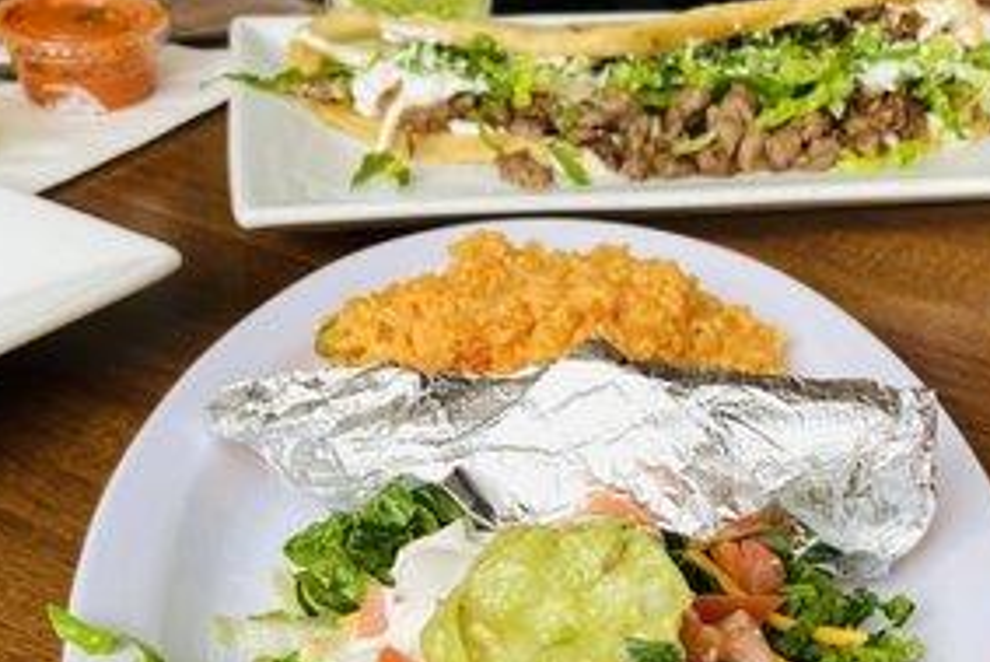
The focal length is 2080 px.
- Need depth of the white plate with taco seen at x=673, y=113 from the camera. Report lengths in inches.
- Approx. 28.0 inches
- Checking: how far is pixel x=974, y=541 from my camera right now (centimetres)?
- Approx. 50.3 centimetres
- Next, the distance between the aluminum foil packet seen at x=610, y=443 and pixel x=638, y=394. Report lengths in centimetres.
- Approx. 1.5 centimetres
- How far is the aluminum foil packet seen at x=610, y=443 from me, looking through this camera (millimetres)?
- Approx. 500 millimetres
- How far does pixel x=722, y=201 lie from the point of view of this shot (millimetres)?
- Approx. 659 millimetres
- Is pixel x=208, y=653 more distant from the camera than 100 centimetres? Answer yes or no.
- No
